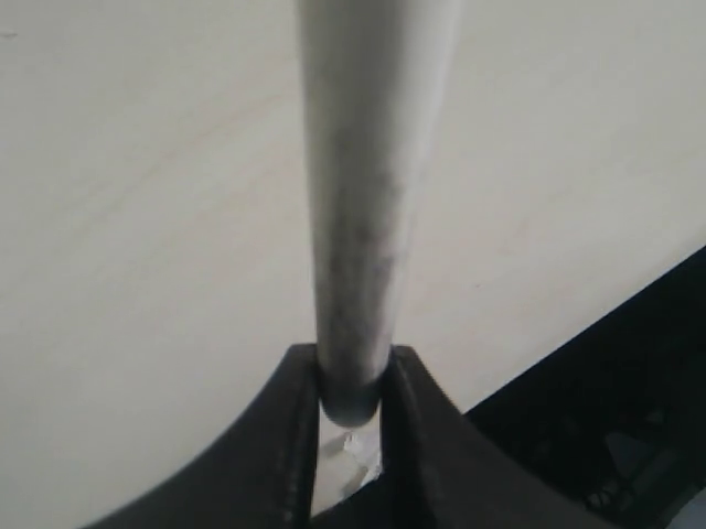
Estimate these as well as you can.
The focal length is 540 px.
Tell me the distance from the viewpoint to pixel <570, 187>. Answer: 23.9 centimeters
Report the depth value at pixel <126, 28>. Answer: 16.1 centimeters
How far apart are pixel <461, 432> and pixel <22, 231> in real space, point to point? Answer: 15.9 centimeters
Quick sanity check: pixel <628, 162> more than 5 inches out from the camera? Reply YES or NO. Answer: YES
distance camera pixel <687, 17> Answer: 22.0 centimeters
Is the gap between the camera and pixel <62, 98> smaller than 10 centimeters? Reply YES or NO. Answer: NO
